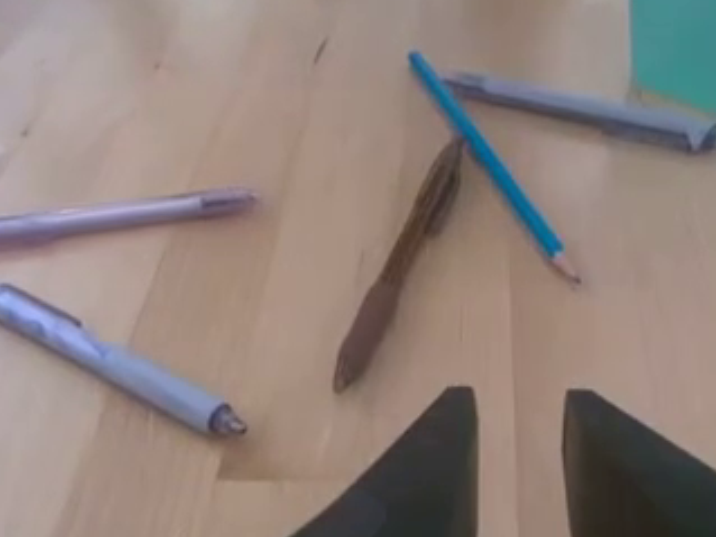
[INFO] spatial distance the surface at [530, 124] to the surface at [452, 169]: 5 cm.
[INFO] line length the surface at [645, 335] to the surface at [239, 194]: 18 cm.
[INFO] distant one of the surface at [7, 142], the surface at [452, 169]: The surface at [7, 142].
